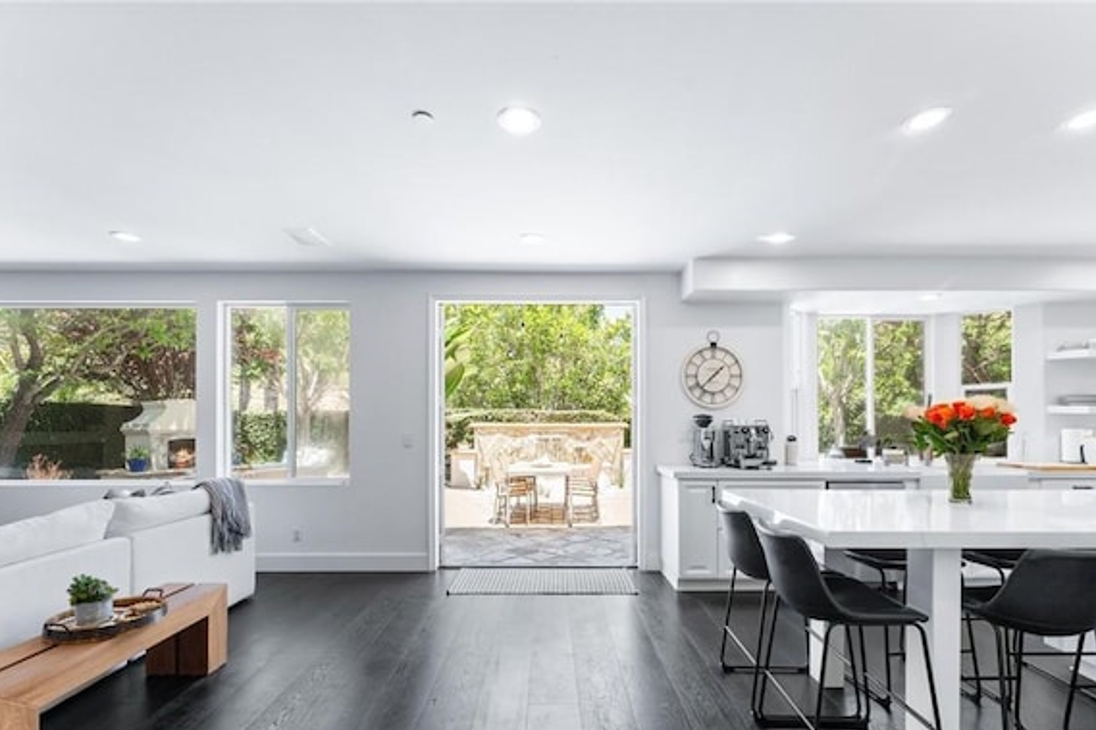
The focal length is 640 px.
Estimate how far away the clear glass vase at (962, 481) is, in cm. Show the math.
Edge pixels: (961, 453), (960, 503)
True size: about 21.6 cm
Apparent size = sqrt((961 - 960)^2 + (503 - 453)^2) = 50 px
Depth = focal length * true size / apparent size = 640 * 21.6 / 50 = 276.5 cm
